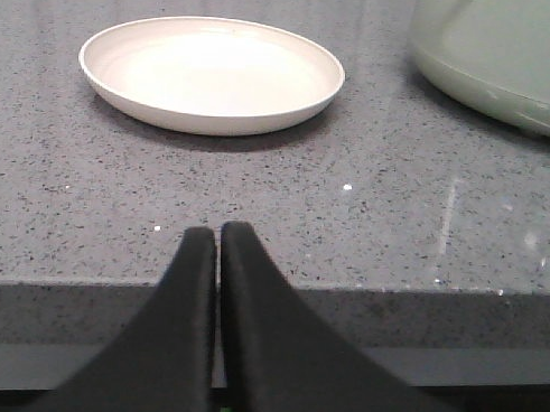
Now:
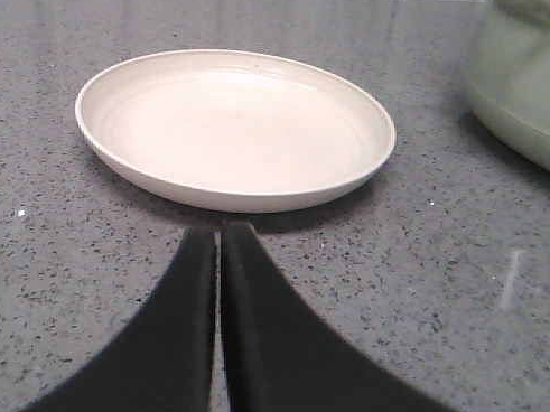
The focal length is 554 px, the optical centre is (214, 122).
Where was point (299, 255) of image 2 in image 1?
[261, 166]
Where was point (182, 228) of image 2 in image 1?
[168, 147]
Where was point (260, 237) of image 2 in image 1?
[231, 154]
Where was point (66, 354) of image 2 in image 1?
[80, 223]
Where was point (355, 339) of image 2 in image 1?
[300, 216]
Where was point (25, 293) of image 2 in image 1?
[45, 187]
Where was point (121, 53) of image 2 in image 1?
[115, 23]
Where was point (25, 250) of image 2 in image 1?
[43, 160]
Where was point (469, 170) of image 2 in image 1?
[408, 110]
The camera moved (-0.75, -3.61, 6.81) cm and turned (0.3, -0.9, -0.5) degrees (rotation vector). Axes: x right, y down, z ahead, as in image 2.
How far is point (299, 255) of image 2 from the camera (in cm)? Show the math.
Match in image 1: (261, 166)
Lens distortion: small
Without the rotation = (261, 166) rotated by (-0.3, 0.9, 0.5) degrees = (269, 169)
Shift in y = 169 - 255 = -86 px
Pixels from centre = 169 - 122 = 47 px
Depth = (focal length * move down - pixels from centre * move ahead) / shift = (554 * (-3.61) - 47 * 6.81) / (-86) = (-1999.94 - 320.07) / (-86) = -2320.01 / (-86) = 27.0 cm
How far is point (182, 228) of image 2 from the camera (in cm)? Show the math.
Match in image 1: (168, 147)
Lens distortion: small
Without the rotation = (168, 147) rotated by (-0.3, 0.9, 0.5) degrees = (177, 150)
Shift in y = 150 - 228 = -78 px
Pixels from centre = 150 - 122 = 28 px
Depth = (focal length * move down - pixels from centre * move ahead) / shift = (554 * (-3.61) - 28 * 6.81) / (-78) = (-1999.94 - 190.68) / (-78) = -2190.62 / (-78) = 28.1 cm
